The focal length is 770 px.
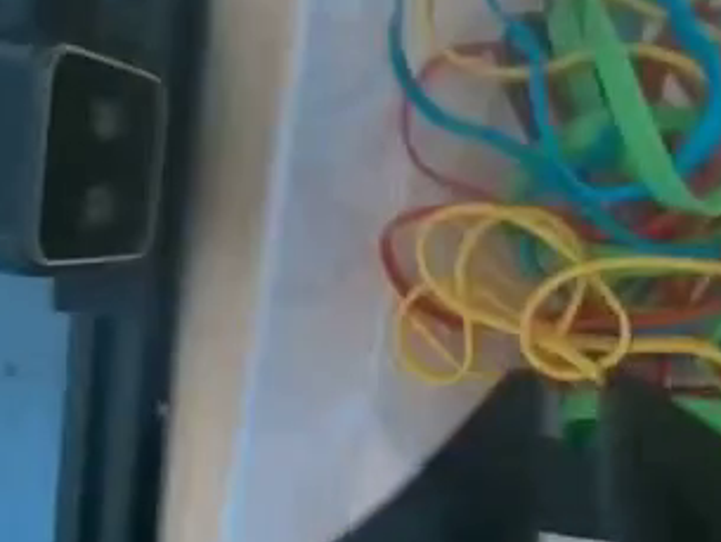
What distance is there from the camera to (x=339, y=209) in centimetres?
19.3

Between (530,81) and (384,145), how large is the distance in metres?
0.047

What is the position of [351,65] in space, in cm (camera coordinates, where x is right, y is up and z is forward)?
(-0.2, 5.0, 18.9)

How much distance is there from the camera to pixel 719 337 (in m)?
0.140

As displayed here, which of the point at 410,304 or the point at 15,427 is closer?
the point at 410,304

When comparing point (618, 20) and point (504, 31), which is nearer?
point (618, 20)

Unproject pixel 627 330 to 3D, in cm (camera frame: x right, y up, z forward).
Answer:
(5.0, -1.1, 13.9)

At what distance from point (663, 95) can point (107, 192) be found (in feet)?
0.361

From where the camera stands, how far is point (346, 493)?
0.201 metres

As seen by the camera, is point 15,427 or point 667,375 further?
point 15,427

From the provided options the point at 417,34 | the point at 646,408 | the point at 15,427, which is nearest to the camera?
the point at 646,408

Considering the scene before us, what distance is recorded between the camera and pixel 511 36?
0.165 meters

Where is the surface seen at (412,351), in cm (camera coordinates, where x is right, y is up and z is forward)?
(1.3, -2.0, 19.1)

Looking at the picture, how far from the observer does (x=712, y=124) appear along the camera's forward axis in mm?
131

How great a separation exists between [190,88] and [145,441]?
90 millimetres

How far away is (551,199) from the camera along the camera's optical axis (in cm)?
14.7

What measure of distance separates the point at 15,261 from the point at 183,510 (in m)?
0.091

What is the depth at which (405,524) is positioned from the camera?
6.4 cm

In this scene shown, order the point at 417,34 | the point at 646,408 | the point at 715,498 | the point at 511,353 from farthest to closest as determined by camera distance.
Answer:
the point at 417,34 > the point at 511,353 > the point at 646,408 > the point at 715,498

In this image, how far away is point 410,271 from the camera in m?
0.185

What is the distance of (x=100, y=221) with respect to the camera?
16.0cm

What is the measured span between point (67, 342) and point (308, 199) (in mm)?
71

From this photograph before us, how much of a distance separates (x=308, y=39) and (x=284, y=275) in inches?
2.28
